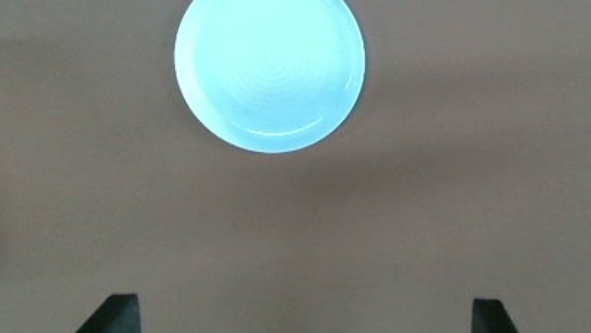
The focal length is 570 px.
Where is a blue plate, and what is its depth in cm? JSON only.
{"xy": [269, 51], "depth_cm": 55.8}
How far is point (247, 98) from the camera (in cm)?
56.8
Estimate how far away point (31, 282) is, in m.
0.613
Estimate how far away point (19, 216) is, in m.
0.595
